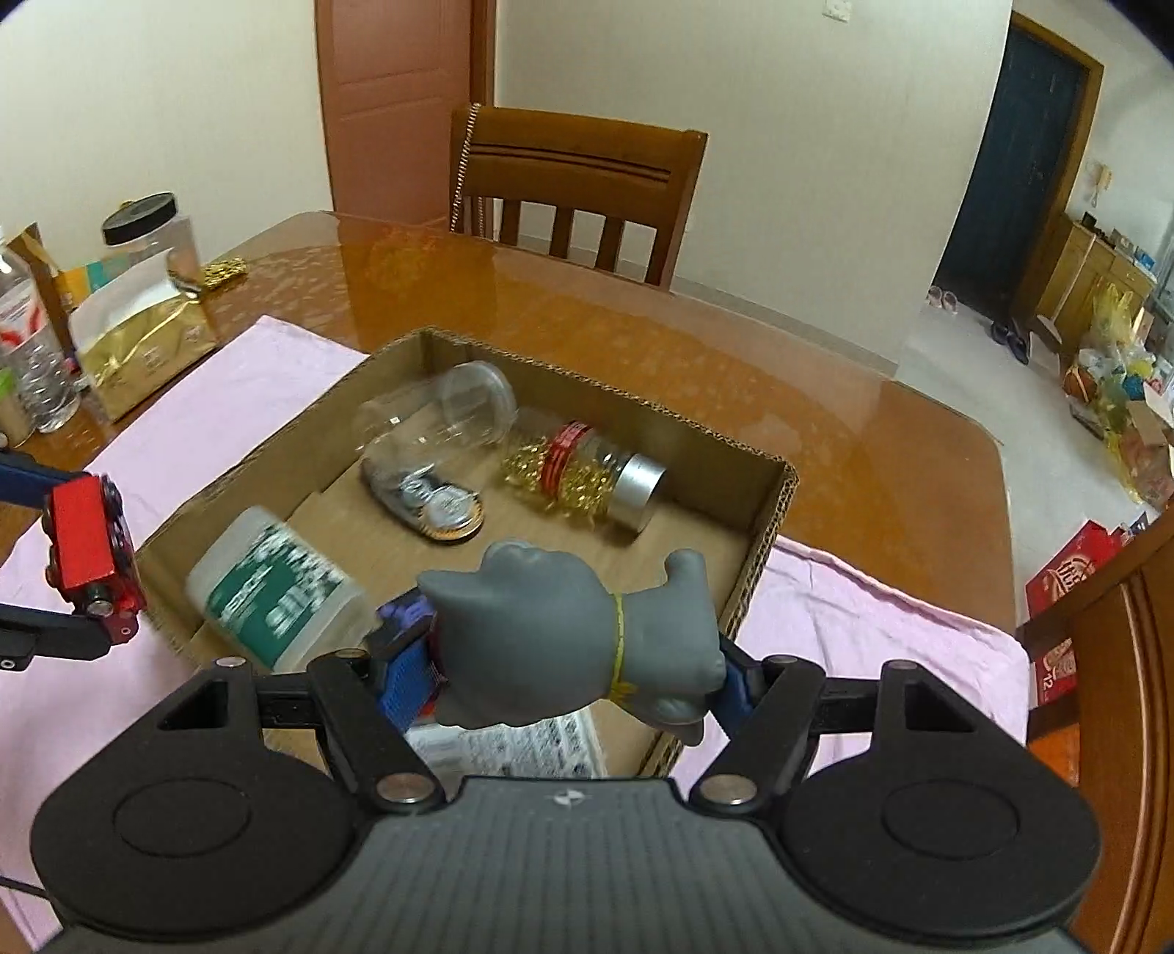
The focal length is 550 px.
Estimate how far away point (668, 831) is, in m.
0.049
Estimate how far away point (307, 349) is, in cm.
43.7
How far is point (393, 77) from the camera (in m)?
1.349
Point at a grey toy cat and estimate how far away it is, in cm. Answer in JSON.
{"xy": [573, 646], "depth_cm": 10.9}
